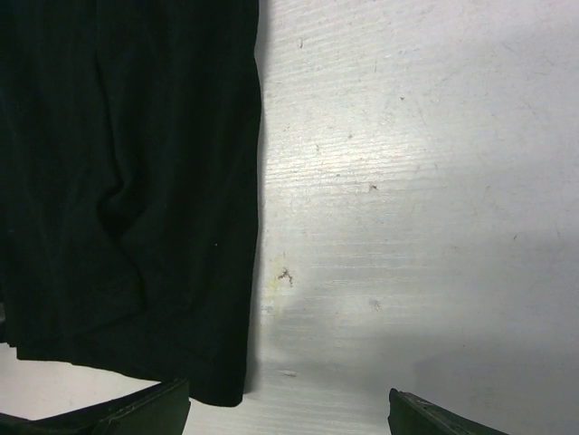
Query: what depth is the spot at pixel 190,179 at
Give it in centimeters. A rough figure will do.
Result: Roughly 18 centimeters.
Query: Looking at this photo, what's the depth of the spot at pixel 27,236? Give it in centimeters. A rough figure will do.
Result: Roughly 24 centimeters.
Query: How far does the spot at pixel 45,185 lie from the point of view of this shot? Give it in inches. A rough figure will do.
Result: Roughly 9 inches.
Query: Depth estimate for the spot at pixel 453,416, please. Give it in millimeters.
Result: Roughly 90 millimeters.
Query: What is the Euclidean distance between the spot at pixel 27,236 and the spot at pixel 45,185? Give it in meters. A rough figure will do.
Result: Roughly 0.04 meters.
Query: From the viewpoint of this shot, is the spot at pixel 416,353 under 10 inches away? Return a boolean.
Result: True
